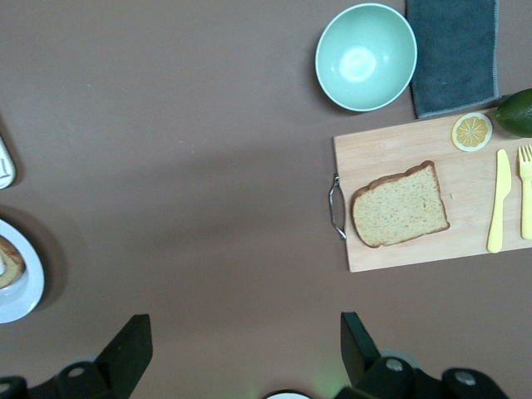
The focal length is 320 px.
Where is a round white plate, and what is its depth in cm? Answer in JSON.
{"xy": [19, 297], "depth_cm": 57.9}
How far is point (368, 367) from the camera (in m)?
0.111
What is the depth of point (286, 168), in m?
0.522
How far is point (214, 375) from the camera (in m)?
0.644
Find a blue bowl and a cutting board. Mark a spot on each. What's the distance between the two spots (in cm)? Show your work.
Blue bowl: at (366, 53), depth ≈ 46.0 cm
Cutting board: at (370, 155), depth ≈ 50.1 cm
Gap in the image plane ≈ 14.3 cm
Depth gap = 50.1 − 46.0 = 4.1 cm
Distance = √(gap in the image plane² + depth gap²) = √(14.3² + 4.1²) = 14.9 cm
